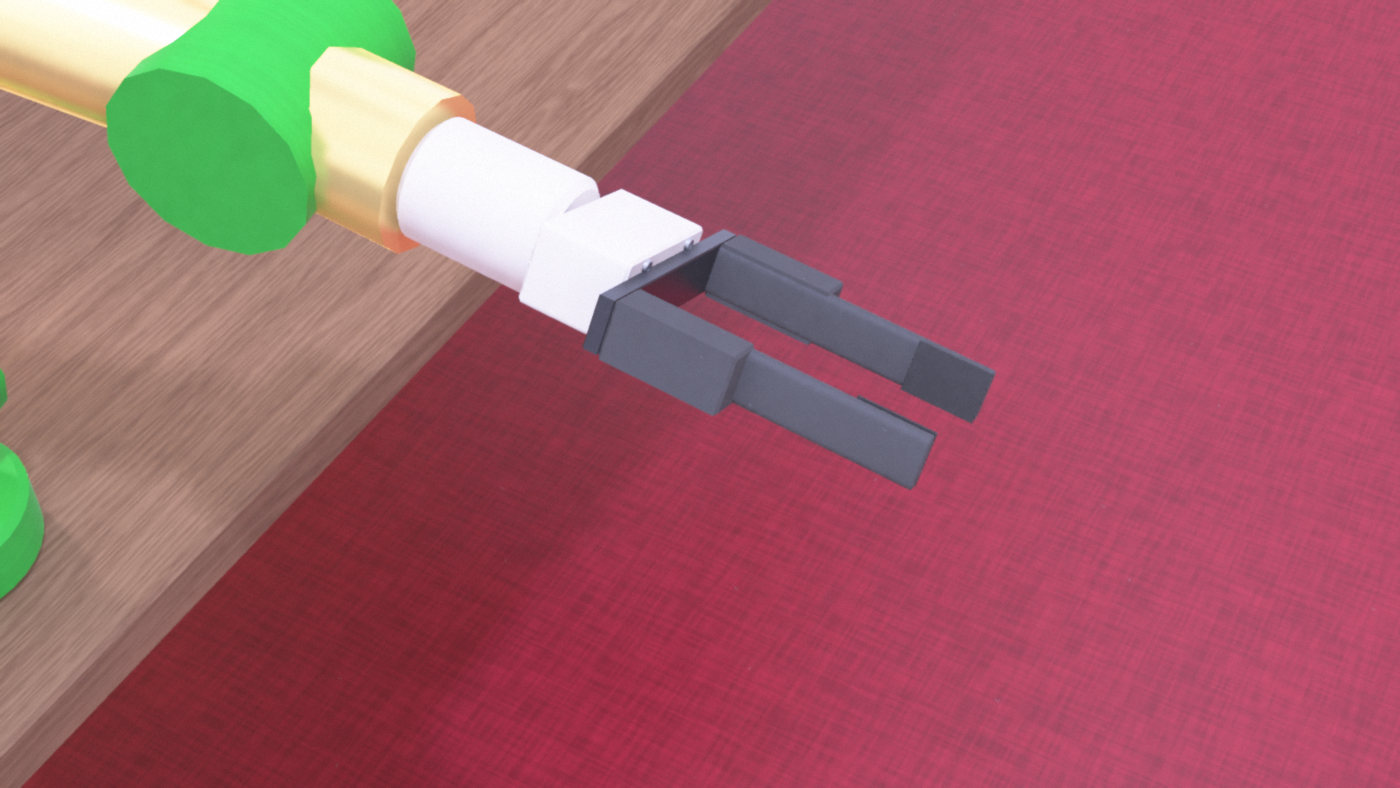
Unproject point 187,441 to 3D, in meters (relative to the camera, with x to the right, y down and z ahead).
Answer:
(-0.257, 0.024, 0.930)

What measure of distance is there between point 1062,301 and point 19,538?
4.464ft

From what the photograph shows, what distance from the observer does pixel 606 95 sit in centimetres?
113.5

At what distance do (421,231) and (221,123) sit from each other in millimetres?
74

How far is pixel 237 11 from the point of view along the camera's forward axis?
0.63 meters

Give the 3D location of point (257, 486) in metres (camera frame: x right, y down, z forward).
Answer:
(-0.217, 0.045, 0.908)

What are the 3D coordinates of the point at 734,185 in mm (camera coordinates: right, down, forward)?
(40, -242, 2152)

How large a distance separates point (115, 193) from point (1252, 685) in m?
1.07

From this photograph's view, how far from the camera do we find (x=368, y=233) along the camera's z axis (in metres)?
0.64

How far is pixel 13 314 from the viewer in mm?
998

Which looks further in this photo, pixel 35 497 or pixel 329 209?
pixel 35 497

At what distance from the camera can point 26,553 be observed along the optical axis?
86.2cm

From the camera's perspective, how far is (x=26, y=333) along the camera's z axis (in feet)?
3.24

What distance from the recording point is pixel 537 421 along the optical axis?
6.180 feet

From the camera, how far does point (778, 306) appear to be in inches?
25.30

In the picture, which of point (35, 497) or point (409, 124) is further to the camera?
point (35, 497)

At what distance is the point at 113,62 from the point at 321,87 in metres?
0.07

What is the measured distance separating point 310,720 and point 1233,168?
48.62 inches

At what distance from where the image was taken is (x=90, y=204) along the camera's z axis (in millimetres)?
1064

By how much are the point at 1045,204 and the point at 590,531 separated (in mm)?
700

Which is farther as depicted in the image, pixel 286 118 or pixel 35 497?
pixel 35 497
